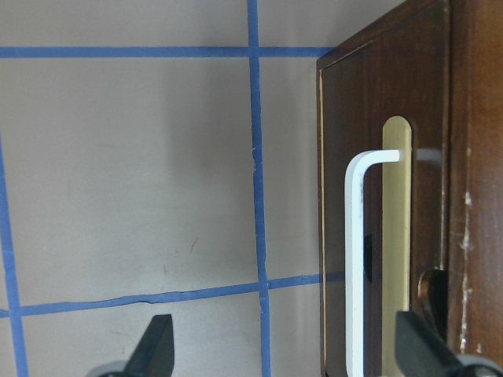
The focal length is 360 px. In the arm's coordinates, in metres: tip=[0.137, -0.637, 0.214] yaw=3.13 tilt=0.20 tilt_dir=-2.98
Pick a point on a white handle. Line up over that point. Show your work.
White handle: pixel (362, 161)
Going straight down, the gripper lands at: (226, 229)
Error right in the picture: about 0.067 m
Error up in the picture: about 0.069 m
Picture right, in the arm's axes = (cos(yaw), sin(yaw)) = (cos(3.13), sin(3.13)) = (-1.000, 0.012)
Picture up, in the arm's axes = (-sin(yaw), cos(yaw)) = (-0.012, -1.000)
Move = error right * picture right + error up * picture up = 0.067 * (-1.000, 0.012) + 0.069 * (-0.012, -1.000) = (-0.068, -0.068) m
New position = tip + move = (0.137, -0.637) + (-0.068, -0.068) = (0.069, -0.705) m
Length of the move = sqrt((-0.068)^2 + (-0.068)^2) = 0.096 m
Lined up before moving (within 0.02 m)? 0.096 >= 0.02, so no
